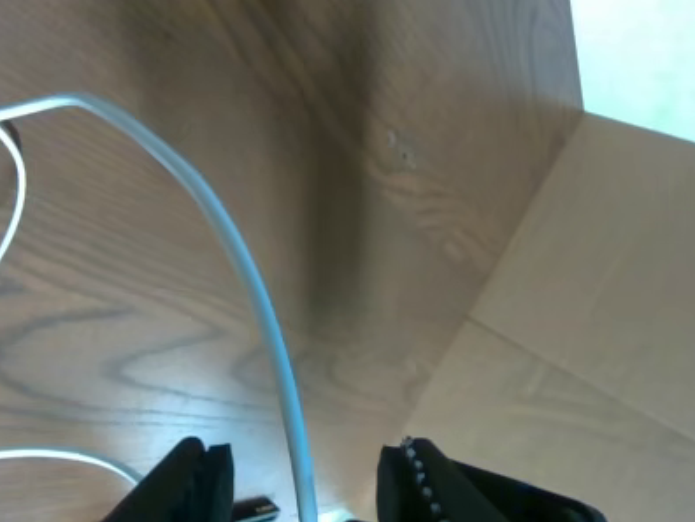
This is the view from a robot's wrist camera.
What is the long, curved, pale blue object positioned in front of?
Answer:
It is in front of a brown surface with a wood-grain pattern.
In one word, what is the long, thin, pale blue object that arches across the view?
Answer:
Cable
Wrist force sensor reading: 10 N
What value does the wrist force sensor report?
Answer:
The wrist force sensor reports 10 N.
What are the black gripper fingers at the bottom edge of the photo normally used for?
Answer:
They are normally used for grasping and holding objects.
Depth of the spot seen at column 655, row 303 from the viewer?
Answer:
That's 35.0 inches.
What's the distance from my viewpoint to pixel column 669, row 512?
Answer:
Looks like 32.1 inches.
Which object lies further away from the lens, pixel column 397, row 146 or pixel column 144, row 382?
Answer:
Pixel column 397, row 146 is the farther one.
